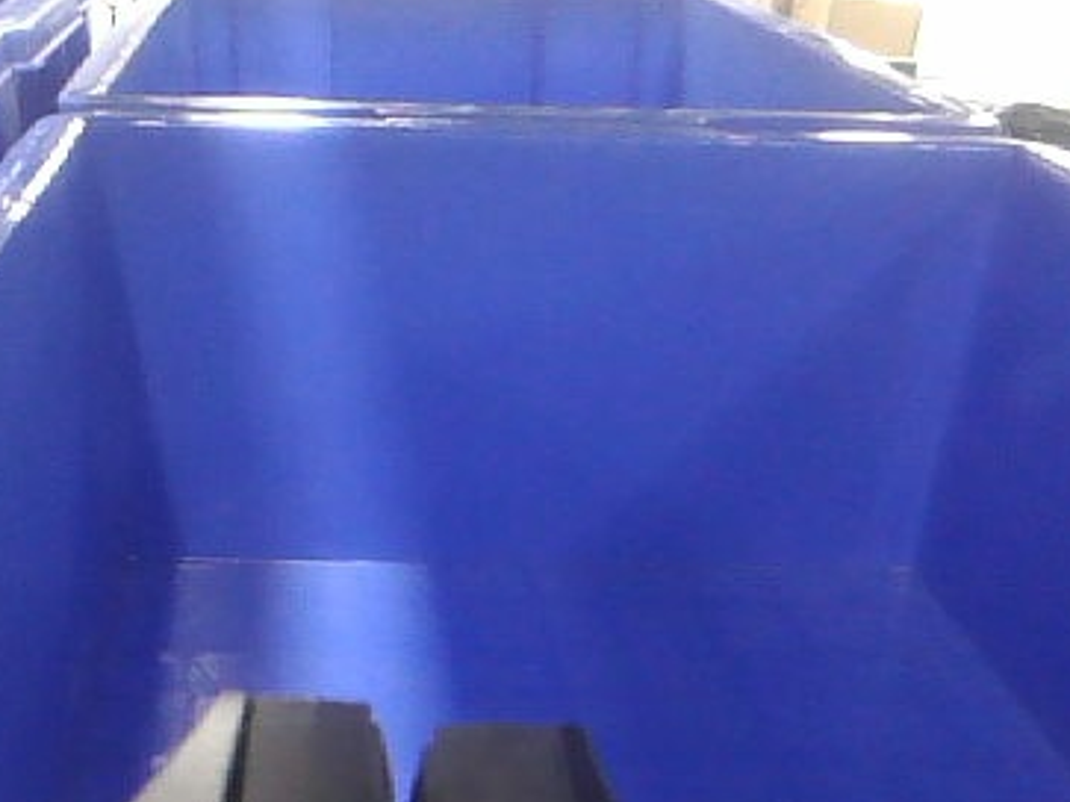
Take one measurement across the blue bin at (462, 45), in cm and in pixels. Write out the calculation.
Real size ≈ 33.7 cm
Edge pixels: (105, 38), (848, 53)
Size in the image = √((848 - 105)² + (53 - 38)²) = 743 px
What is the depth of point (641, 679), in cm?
50.0
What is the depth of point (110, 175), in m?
0.512
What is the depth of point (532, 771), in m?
0.112
